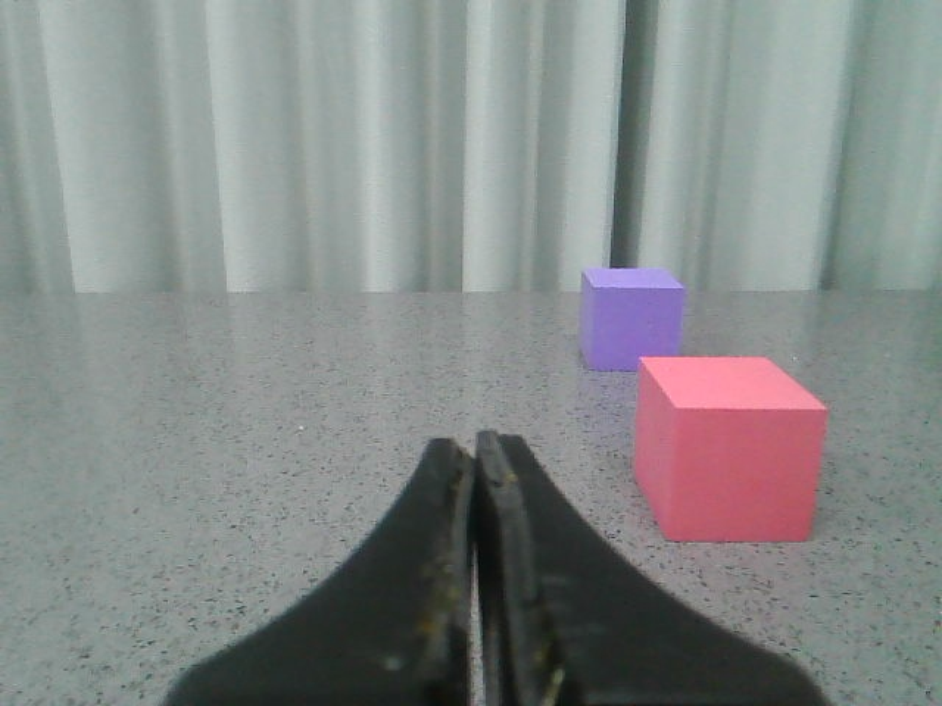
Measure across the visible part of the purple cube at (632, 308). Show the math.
Real size ~ 7.1 cm
Endpoints: (632, 269), (632, 369)
Size in pixels = 369 - 269 = 100 px
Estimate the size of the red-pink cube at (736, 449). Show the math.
Real size ~ 8.2 cm
Endpoints: (635, 449), (822, 449)
Size in pixels = 822 - 635 = 187 px
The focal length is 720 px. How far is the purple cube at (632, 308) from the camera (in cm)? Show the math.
Distance = focal length * real size / size in pixels = 720 * 7.1 / 100 = 51.1 cm
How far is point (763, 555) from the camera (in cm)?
29.3
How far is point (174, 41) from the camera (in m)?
0.673
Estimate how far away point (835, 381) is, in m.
0.478
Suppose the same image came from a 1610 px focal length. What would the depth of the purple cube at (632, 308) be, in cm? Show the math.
Distance = focal length * real size / size in pixels = 1610 * 7.1 / 100 = 114.3 cm
